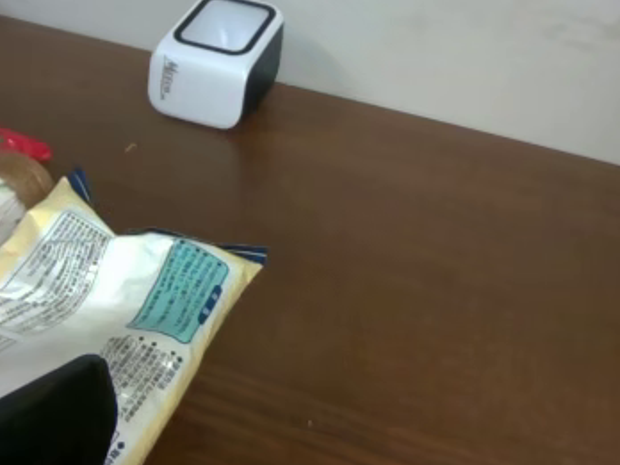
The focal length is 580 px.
- L/R offset from the jaws to the packet at [84, 291]: 15.5 centimetres to the left.
- the packet at [84, 291] offset from fingertips along pointing direction: 16.4 centimetres.
